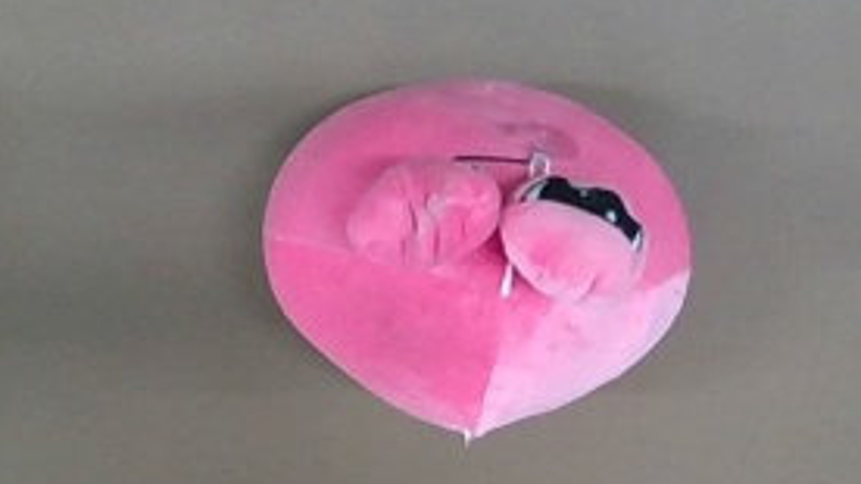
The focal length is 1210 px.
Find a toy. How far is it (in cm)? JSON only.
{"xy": [475, 242], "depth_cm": 46.1}
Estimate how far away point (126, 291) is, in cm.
62.4
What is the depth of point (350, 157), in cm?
51.8
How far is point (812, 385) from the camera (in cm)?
63.1
